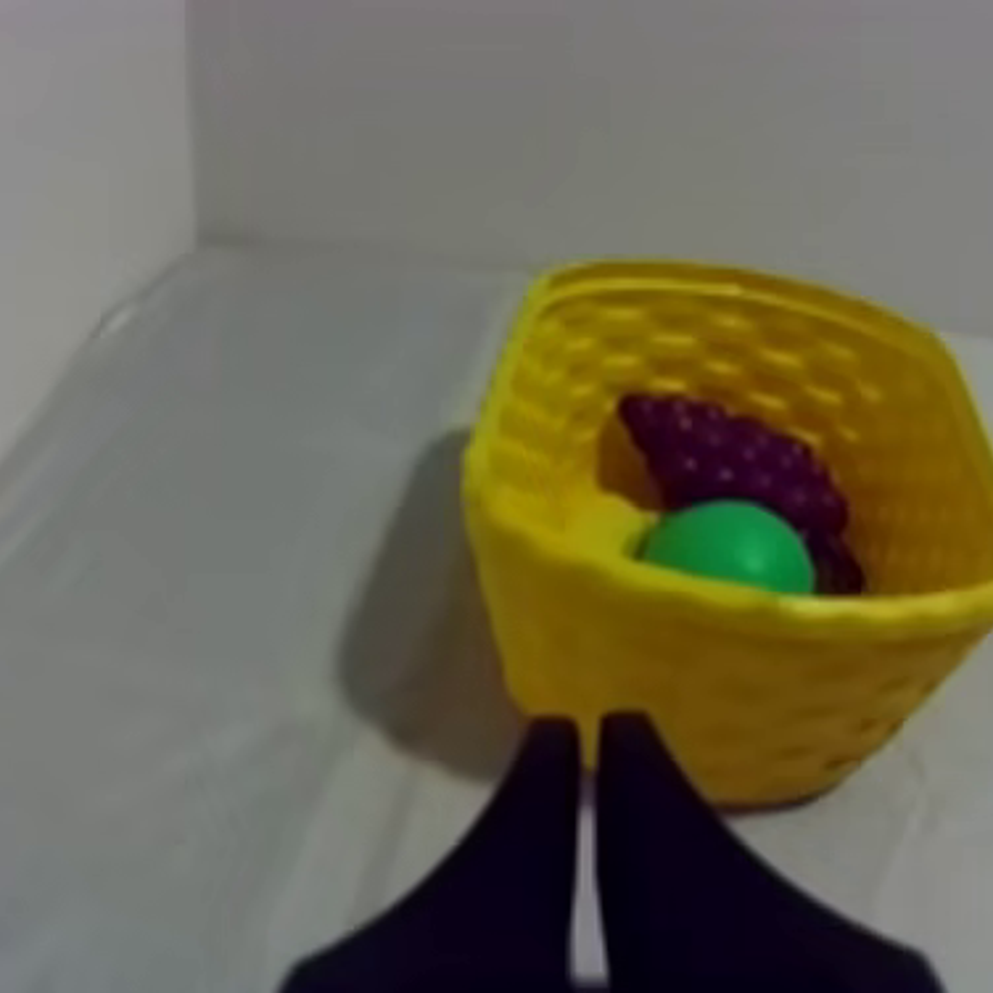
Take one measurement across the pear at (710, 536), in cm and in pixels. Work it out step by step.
Actual size: about 6.2 cm
Opposite edges: (655, 525), (810, 557)
Size in the image = sqrt((810 - 655)^2 + (557 - 525)^2) = 158 px
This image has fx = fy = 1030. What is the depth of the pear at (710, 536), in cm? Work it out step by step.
Distance from the camera = focal length * actual size / size in the image = 1030 * 6.2 / 158 = 40.4 cm
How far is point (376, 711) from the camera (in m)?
0.376
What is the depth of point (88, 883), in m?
0.305
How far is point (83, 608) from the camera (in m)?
0.414
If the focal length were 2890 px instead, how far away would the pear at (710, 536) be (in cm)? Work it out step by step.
Distance from the camera = focal length * actual size / size in the image = 2890 * 6.2 / 158 = 113.4 cm
